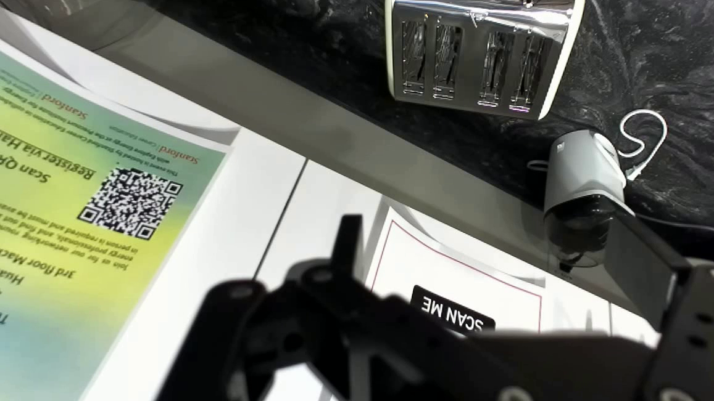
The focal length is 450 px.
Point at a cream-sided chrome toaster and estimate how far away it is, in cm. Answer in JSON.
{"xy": [484, 13], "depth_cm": 62.1}
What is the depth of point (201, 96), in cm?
78.5
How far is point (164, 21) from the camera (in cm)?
81.3
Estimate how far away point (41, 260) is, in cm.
31.7
